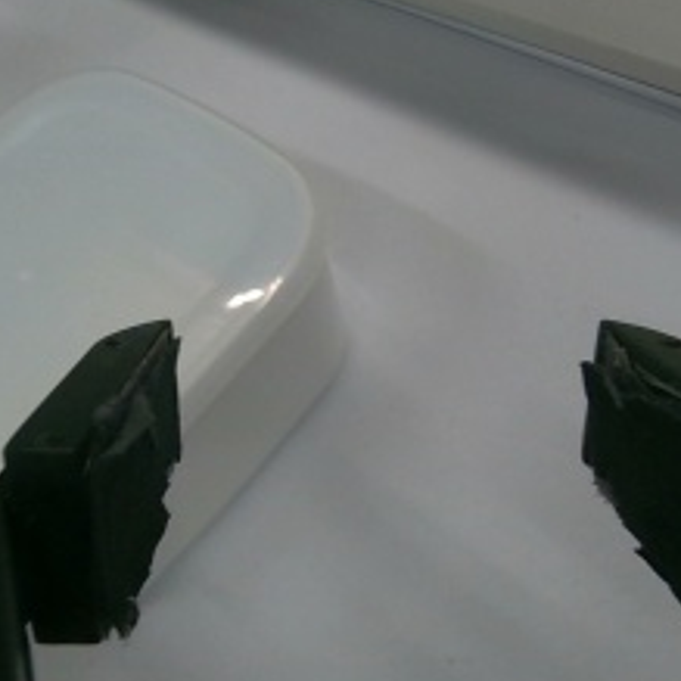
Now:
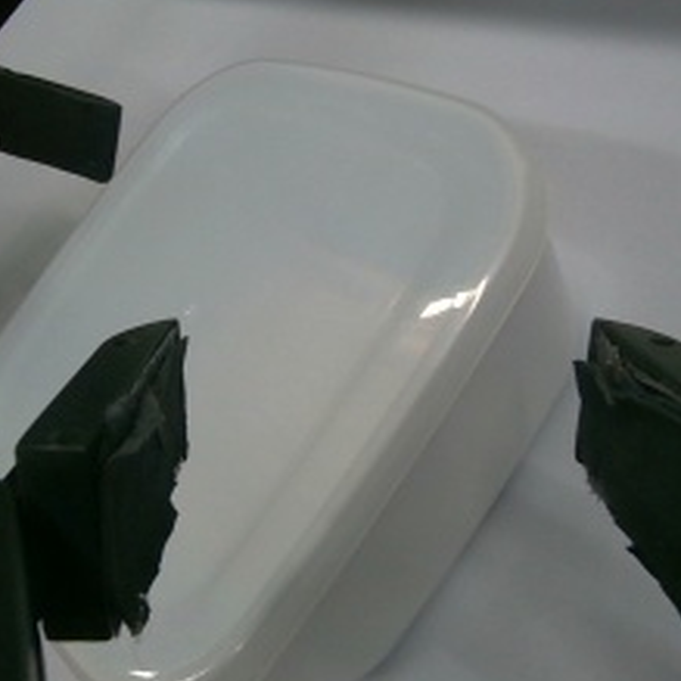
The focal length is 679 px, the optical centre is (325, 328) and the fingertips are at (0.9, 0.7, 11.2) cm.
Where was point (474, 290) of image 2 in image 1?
[266, 289]
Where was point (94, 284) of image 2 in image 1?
out of view
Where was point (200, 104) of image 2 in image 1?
[54, 95]
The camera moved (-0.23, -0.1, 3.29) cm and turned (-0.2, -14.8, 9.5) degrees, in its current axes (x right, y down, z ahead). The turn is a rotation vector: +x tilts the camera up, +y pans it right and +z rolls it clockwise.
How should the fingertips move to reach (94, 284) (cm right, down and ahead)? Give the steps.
In image 1: out of view, so can't triangulate
Depth by eye ≈ 16.4 cm
Right of the camera = (x - centre x) * depth / focal length = (94 - 325) * 16.4 / 679 = -5.6 cm
Down from the camera = (y - centre y) * depth / focal length = (284 - 328) * 16.4 / 679 = -1.1 cm
Offset = (right, down, depth) - fingertips = (-5.6, -1.1, 16.4) - (0.9, 0.7, 11.2) = (-6.5, -1.8, 5.2) cm
Is that point where the fingertips would close? no
